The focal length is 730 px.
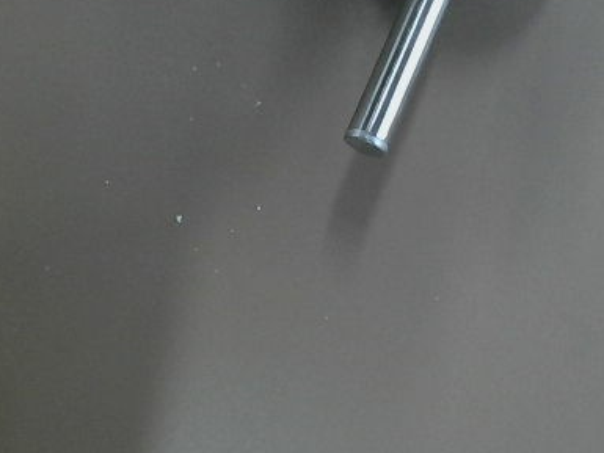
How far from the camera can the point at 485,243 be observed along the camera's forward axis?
348mm

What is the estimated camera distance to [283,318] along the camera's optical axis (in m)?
0.346

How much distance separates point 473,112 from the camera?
350 mm

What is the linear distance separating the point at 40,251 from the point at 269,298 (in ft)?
0.350

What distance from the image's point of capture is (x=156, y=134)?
34.8 centimetres

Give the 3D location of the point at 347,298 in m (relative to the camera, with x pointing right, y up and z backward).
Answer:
(0.022, -0.035, -0.346)

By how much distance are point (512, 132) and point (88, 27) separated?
206 mm

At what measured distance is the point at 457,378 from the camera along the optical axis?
1.134 ft

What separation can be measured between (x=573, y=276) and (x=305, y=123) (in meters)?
0.151

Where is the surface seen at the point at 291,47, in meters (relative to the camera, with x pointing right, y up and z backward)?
(-0.005, 0.085, -0.350)

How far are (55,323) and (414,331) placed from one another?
0.168 metres

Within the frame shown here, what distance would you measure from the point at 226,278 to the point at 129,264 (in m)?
0.045

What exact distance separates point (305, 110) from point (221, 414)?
149mm

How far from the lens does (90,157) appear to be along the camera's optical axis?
0.347 m

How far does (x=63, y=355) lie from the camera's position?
0.344m

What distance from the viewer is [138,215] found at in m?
0.347

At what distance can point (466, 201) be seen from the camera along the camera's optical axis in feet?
1.143

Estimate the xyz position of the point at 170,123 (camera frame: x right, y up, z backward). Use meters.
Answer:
(-0.061, 0.048, -0.348)
